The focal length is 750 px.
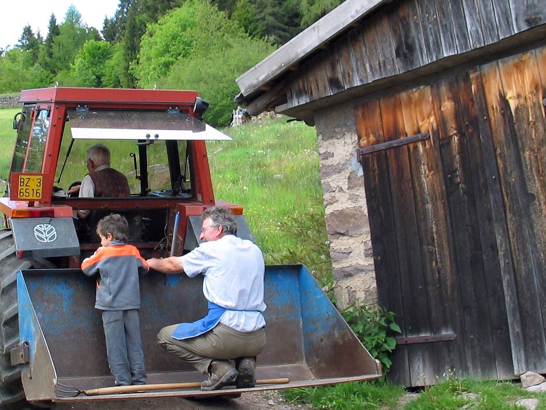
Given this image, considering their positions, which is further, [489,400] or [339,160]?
[339,160]

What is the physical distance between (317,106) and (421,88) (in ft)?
3.56

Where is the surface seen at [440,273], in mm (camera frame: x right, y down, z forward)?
(1366, 558, 6185)

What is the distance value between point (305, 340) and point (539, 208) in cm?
197

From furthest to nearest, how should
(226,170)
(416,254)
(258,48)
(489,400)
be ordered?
(258,48) → (226,170) → (416,254) → (489,400)

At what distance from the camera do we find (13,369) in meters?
4.89

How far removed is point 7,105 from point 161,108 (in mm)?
67191

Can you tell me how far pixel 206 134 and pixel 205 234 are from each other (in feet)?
4.00

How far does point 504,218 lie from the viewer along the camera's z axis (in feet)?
18.9

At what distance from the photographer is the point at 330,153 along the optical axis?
274 inches

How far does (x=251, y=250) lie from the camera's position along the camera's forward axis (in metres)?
4.73

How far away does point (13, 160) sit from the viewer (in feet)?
20.6

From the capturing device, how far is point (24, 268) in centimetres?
519

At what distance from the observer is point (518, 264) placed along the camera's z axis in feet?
18.7

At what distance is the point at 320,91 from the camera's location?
6.66 meters

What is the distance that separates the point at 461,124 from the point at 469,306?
1.44 metres

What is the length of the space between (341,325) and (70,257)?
202 centimetres

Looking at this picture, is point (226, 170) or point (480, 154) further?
point (226, 170)

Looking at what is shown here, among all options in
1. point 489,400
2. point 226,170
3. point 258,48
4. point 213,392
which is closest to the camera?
point 213,392

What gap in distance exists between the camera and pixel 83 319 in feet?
16.1

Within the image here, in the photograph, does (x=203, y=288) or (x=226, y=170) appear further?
(x=226, y=170)

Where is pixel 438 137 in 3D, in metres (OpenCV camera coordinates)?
(1.36, -0.55, 6.18)

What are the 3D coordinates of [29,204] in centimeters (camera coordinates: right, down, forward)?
(-178, 0, 549)
